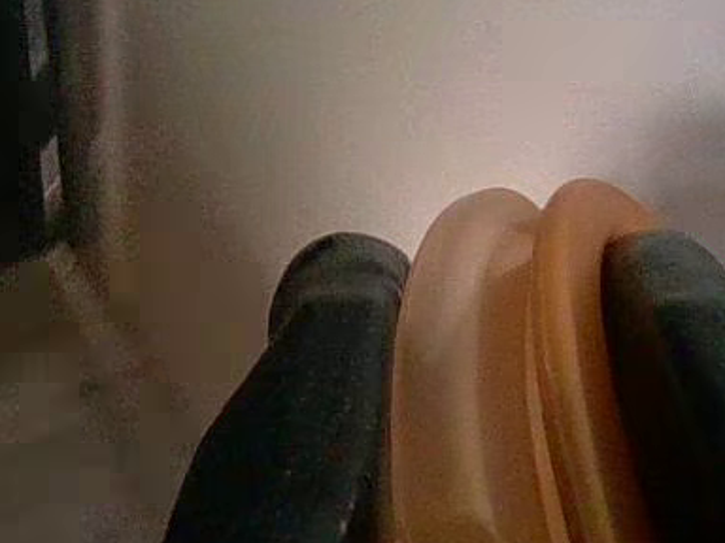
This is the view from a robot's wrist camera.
What's the camera depth reading for the point at <129, 361>?
A: 25.2 inches
B: 37.5 inches

B

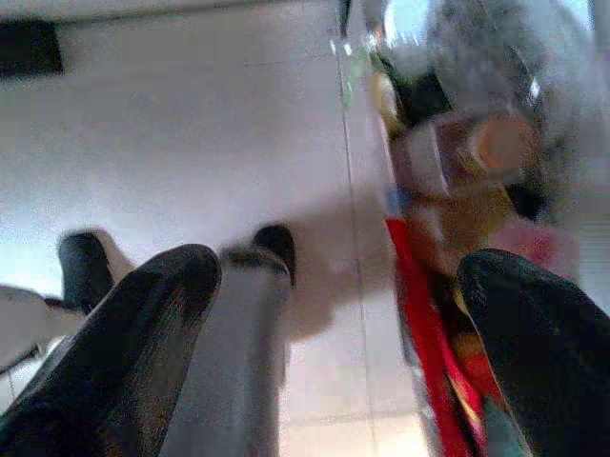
What's the camera depth reading for the point at <330, 352>?
A: 38.0 inches
B: 26.0 inches
C: 81.3 inches
D: 55.6 inches

B

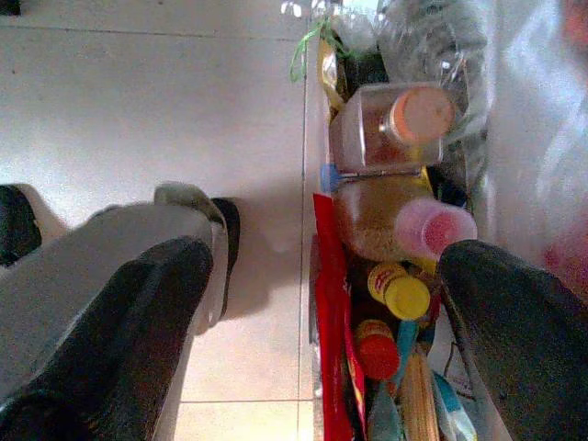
What's the camera depth reading for the point at <370, 339>?
A: 5.5 inches
B: 11.2 inches

B

